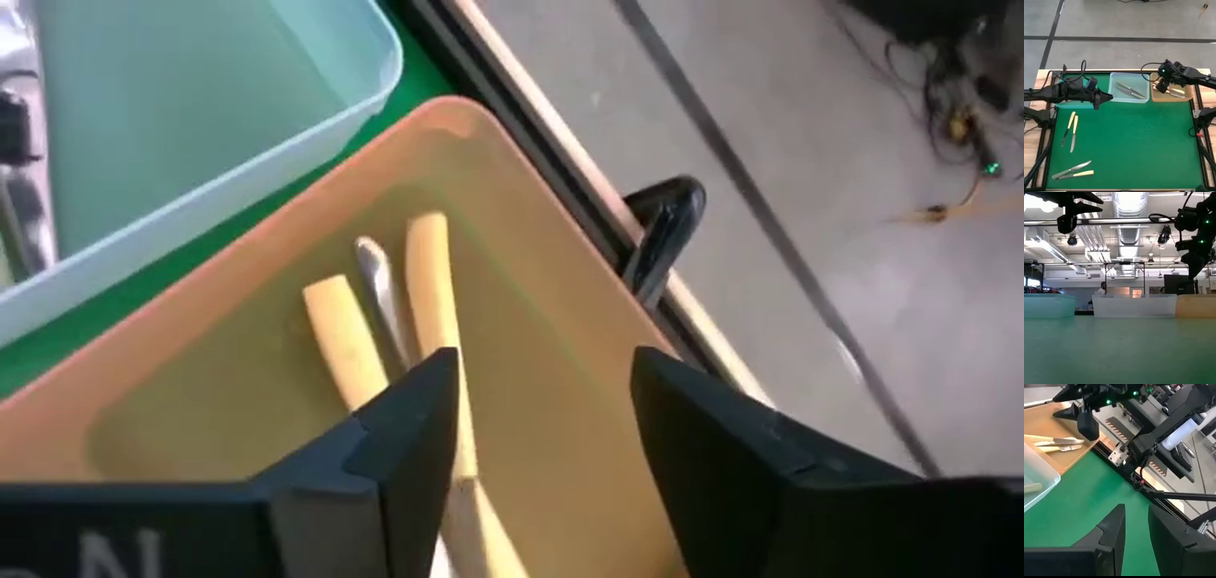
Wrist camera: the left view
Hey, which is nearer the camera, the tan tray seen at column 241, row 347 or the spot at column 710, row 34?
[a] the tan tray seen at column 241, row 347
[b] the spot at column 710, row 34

[a] the tan tray seen at column 241, row 347

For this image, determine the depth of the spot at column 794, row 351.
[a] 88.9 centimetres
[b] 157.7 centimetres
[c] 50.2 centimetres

[b] 157.7 centimetres

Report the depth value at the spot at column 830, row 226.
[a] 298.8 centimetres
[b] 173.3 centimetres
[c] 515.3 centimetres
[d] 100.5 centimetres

[b] 173.3 centimetres

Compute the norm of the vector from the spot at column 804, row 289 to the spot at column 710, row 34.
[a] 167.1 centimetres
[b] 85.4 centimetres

[b] 85.4 centimetres

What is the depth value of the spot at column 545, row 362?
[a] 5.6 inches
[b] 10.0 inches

[b] 10.0 inches

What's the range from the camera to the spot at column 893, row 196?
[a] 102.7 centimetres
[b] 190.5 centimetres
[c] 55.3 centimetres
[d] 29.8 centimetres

[b] 190.5 centimetres

